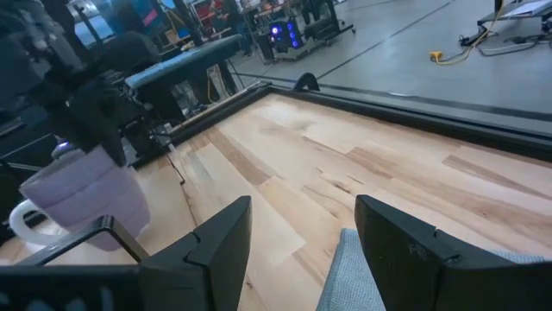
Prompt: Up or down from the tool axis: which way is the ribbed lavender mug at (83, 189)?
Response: It's down in the gripper's frame.

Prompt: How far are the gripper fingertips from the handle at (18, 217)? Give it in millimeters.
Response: 315 millimeters in a straight line.

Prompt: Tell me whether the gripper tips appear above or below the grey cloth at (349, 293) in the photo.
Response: The gripper tips appear above the grey cloth at (349, 293) in the photo.

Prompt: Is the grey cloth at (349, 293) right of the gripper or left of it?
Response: Right.

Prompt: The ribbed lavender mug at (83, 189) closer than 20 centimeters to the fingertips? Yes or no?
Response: no

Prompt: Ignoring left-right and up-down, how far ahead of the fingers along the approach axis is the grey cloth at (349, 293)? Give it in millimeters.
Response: Looks like 73 millimeters.

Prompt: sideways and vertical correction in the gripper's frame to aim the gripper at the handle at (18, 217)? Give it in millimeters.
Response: It's 266 millimeters left and 96 millimeters down.

